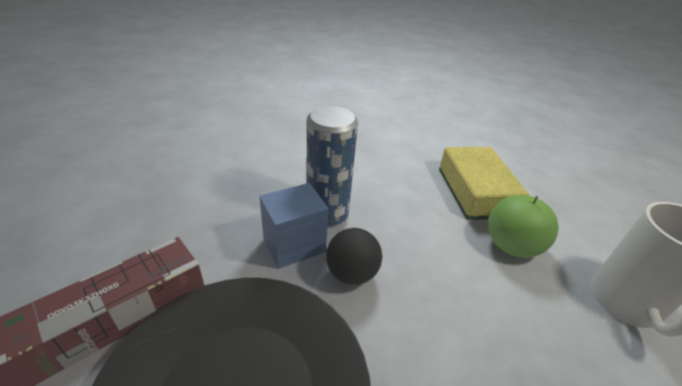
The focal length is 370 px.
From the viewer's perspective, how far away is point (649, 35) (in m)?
1.271

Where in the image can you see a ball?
(354, 256)

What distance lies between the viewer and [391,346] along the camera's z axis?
33.0 centimetres

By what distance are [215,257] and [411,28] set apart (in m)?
1.011

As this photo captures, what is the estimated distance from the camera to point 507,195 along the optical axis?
44.9 cm

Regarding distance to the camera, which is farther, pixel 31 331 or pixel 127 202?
pixel 127 202

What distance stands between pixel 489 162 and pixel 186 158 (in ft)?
1.390

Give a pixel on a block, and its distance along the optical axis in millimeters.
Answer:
(293, 224), 361 millimeters

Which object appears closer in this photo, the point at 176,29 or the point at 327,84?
the point at 327,84

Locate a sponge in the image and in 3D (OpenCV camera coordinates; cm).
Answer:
(478,179), at (17.3, -1.7, 46.9)

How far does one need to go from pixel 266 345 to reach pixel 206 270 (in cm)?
11.0

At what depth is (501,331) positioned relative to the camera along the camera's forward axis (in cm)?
34.9

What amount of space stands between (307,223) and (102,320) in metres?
0.187

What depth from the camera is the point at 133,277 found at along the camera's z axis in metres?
0.320

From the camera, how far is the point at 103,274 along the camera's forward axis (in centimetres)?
32.0

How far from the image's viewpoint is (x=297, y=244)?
0.380 m

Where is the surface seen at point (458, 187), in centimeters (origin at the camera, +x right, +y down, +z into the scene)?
(15.4, -0.7, 48.5)

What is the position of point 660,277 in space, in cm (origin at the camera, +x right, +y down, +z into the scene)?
(28.1, 7.4, 32.6)

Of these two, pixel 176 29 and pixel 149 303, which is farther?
pixel 176 29

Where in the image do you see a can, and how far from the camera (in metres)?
(331, 158), 0.377 metres

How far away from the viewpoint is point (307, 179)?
1.356 ft
